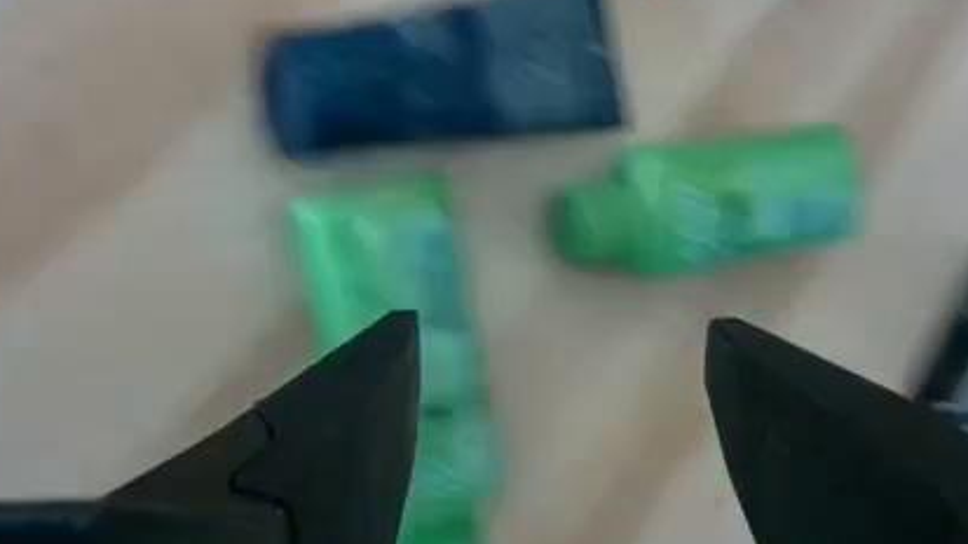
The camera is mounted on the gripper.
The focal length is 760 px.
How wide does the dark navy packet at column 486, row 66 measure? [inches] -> 1.2 inches
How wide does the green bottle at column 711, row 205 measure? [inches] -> 1.3 inches
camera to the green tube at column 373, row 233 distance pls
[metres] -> 0.162 metres or so.
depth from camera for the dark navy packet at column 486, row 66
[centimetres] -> It's about 17.7 centimetres away.
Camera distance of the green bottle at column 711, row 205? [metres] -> The depth is 0.202 metres.
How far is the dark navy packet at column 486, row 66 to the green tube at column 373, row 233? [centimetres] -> 4.8 centimetres or so.
